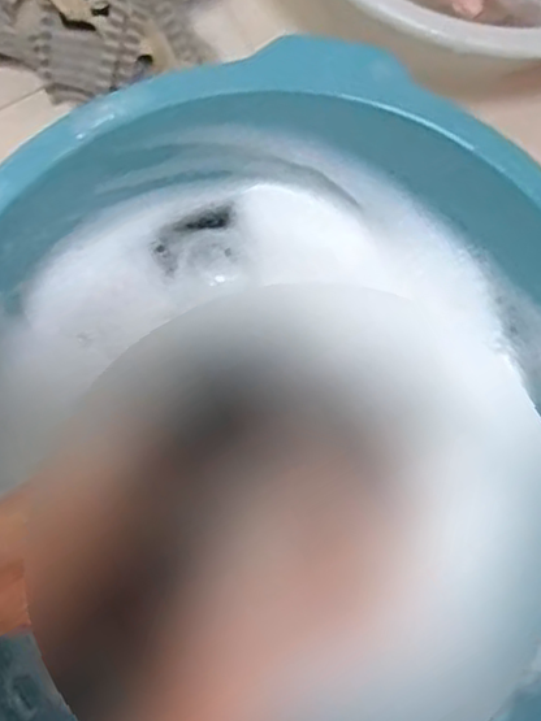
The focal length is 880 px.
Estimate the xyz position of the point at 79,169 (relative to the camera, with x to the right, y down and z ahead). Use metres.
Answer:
(-0.102, -0.103, 0.460)

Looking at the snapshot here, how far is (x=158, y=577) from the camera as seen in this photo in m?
0.352

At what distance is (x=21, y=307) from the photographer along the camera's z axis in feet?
1.697

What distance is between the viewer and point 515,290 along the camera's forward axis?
0.528 m

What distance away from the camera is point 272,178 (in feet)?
1.774

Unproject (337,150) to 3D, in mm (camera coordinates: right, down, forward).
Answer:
(38, -123, 502)

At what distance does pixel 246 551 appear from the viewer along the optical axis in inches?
14.40

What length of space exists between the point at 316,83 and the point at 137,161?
0.355ft

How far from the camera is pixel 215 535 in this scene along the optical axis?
0.361 meters

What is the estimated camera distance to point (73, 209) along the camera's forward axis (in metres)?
0.489

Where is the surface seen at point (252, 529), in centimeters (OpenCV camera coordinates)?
(-0.8, 6.9, 36.9)

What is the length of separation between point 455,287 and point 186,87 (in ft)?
0.658

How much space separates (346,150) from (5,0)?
26.6 cm

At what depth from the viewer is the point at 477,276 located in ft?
1.742

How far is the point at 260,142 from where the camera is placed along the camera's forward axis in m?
0.493
